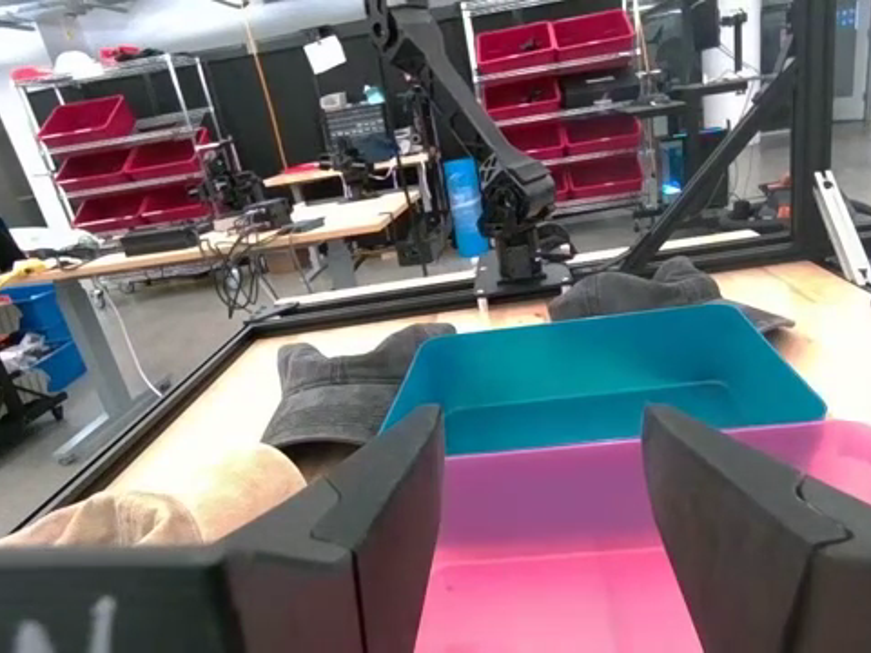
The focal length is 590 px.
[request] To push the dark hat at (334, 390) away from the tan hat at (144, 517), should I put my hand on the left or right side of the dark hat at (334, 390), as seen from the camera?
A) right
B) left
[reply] B) left
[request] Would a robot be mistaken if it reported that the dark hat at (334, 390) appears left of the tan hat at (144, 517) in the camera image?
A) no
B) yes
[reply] B) yes
